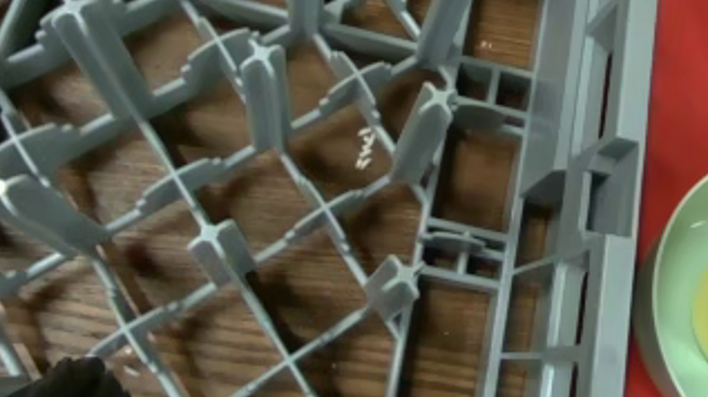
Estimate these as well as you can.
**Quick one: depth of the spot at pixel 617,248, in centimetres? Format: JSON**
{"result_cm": 19.4}

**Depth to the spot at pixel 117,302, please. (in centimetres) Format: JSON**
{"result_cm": 27.2}

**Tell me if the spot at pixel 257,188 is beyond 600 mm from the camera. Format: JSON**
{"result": false}

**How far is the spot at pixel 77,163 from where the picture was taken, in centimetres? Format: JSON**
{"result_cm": 29.3}

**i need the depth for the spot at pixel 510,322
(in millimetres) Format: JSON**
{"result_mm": 284}

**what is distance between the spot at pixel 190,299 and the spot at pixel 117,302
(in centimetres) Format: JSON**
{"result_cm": 2.4}

